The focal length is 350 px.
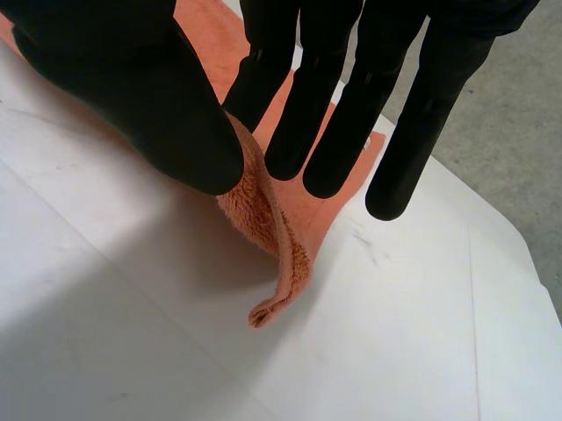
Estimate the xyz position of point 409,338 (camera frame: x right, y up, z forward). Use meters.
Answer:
(0.084, -0.084, 0.219)

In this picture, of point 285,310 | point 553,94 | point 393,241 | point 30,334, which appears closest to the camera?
point 30,334

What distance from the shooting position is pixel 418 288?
262 mm

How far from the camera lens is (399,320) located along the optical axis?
0.225m

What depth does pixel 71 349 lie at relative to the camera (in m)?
0.119

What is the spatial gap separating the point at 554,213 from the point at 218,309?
0.606 metres

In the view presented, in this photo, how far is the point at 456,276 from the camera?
0.309m

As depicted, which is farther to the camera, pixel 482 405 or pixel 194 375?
pixel 482 405

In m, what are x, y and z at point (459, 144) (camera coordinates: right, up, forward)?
(0.296, 0.103, 0.559)

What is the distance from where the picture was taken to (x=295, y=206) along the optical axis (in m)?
0.241

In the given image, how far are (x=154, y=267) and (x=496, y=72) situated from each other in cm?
55.2

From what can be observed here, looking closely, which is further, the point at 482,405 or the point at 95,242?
the point at 482,405

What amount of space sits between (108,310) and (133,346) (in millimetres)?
17

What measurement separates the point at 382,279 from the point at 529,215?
1.524ft

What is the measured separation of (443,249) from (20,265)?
32.7 cm

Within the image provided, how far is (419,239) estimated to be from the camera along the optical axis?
0.316m

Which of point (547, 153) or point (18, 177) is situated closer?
point (18, 177)

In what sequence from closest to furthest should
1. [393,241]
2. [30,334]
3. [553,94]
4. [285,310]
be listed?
[30,334]
[285,310]
[393,241]
[553,94]

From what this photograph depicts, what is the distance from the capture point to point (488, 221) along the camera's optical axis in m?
0.492

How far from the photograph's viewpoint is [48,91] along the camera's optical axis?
191mm

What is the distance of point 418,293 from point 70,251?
0.227m

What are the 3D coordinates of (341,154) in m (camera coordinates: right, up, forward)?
(0.024, 0.020, 0.132)

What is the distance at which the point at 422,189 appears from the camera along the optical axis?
42.1 cm
